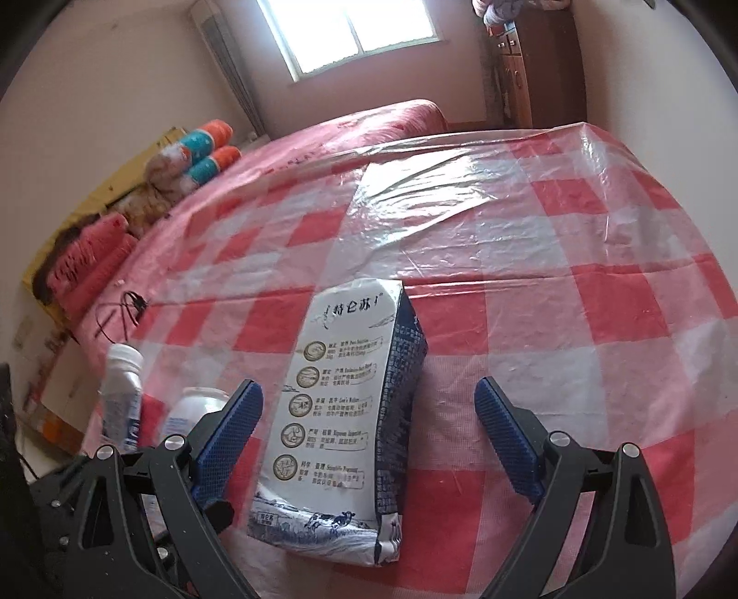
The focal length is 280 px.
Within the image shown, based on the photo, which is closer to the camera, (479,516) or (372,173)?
(479,516)

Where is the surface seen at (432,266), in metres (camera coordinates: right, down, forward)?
(0.039, -0.025, 0.177)

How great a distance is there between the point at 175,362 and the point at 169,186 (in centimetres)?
194.6

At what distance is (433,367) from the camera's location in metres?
0.13

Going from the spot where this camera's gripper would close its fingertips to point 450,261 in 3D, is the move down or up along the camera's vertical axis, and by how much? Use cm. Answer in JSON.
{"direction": "up", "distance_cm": 6.5}

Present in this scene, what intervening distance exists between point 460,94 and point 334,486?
257.0cm

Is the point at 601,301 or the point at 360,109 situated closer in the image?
the point at 601,301

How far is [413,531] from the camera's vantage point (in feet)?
0.28

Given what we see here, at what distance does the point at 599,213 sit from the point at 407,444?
0.682 ft

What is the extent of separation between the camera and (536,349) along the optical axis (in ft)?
0.39

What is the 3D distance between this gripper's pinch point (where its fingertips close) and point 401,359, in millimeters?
27

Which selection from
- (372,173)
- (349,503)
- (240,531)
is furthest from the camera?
(372,173)

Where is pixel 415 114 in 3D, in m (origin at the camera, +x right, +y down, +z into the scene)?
(0.186, -0.816, 1.006)

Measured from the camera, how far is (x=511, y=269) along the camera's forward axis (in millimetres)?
155

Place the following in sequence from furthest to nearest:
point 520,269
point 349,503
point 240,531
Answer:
point 520,269, point 240,531, point 349,503

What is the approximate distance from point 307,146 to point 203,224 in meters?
0.80

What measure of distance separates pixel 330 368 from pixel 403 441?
1.75 inches

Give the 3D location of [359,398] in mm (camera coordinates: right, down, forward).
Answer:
(-5, 36, 106)

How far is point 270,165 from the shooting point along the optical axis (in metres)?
1.02

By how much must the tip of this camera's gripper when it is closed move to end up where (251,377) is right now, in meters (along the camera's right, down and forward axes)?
(-0.077, 0.009, 0.036)

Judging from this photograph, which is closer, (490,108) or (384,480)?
(384,480)

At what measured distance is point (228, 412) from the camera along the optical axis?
8.7cm

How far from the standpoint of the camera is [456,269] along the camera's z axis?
169 millimetres

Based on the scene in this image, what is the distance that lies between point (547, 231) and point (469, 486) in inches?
6.47

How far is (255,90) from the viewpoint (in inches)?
82.65

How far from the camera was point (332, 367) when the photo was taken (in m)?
0.12

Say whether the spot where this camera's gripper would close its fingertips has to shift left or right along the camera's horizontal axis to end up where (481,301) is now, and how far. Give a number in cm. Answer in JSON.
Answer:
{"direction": "right", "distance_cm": 5.9}
